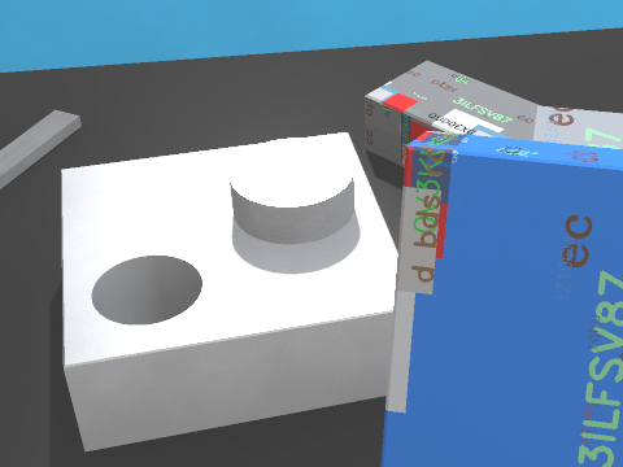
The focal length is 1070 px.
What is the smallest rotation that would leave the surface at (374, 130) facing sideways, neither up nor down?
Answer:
~0 deg.
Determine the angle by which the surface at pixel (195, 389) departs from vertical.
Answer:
~0 deg.
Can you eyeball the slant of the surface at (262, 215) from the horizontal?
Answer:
~90 deg.
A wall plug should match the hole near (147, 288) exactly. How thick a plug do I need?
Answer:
~1.3 inches.
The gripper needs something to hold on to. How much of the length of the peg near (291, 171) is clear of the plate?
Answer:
~0.6 inches.
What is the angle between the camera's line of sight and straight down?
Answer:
~53 deg.
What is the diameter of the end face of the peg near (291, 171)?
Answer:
~1.6 inches.
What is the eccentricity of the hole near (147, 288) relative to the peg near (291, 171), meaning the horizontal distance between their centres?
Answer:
~2.3 inches.
